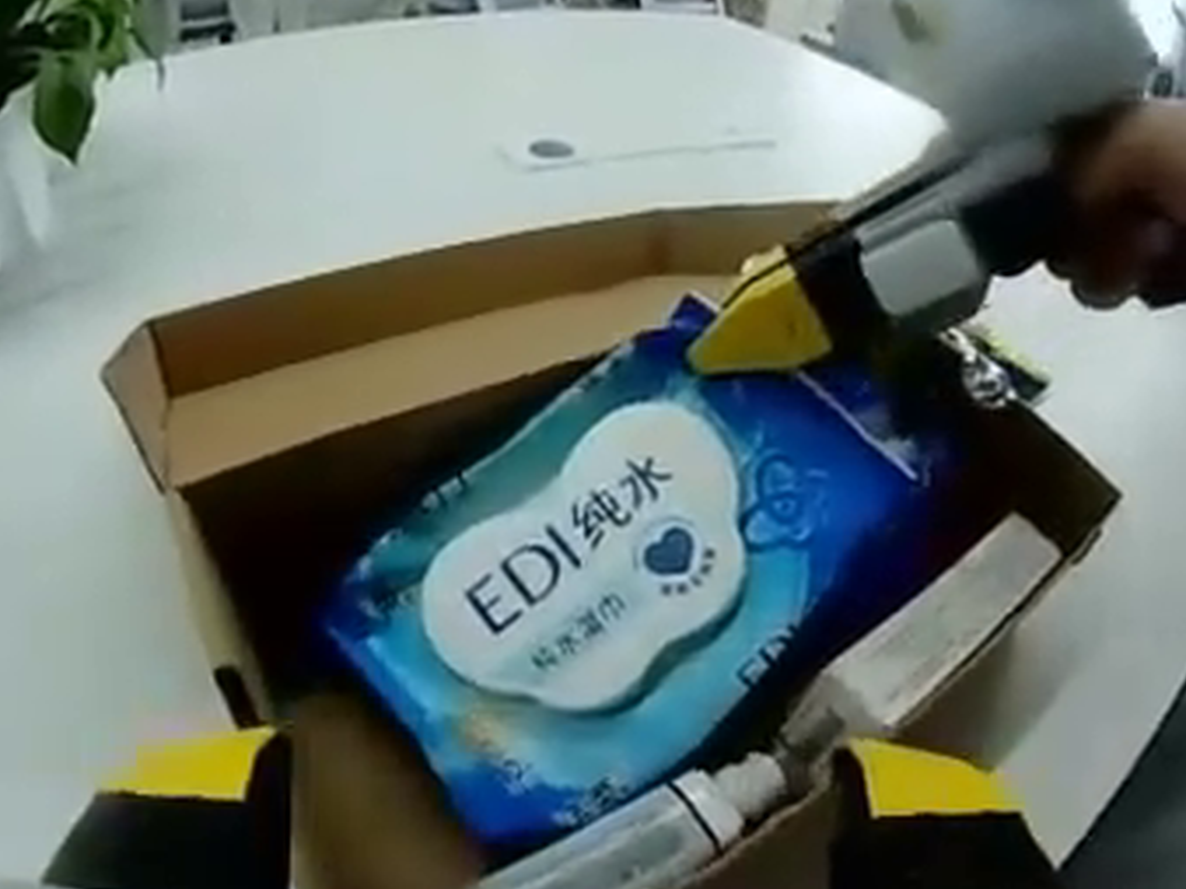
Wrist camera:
Prompt: To pick up the blue soft pack at (593, 593), how wide is it across? Tell me briefly.
Response: My estimate is 10.8 centimetres.

Prompt: Which is at a greater distance from the camera, the carton at (463, 341) or the blue soft pack at (593, 593)? Tell me briefly.
Response: That's the carton.

Prompt: I'd like to know the distance between the blue soft pack at (593, 593) and the carton at (463, 341). Tell me briefly.
Response: ~17.3 centimetres

